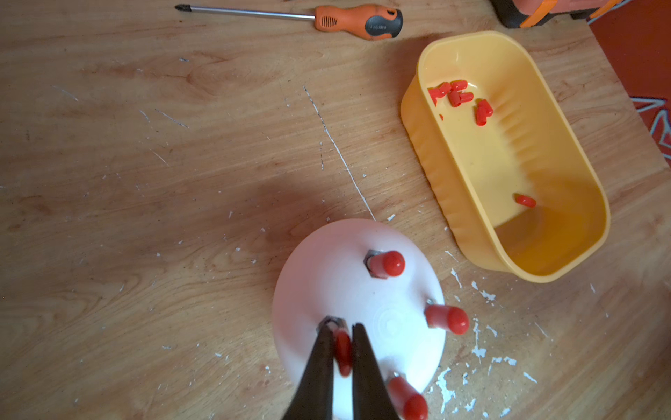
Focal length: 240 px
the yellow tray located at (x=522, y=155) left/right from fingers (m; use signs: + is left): -0.240
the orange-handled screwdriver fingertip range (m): 0.320
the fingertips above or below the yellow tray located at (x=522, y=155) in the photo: below
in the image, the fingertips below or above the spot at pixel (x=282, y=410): above
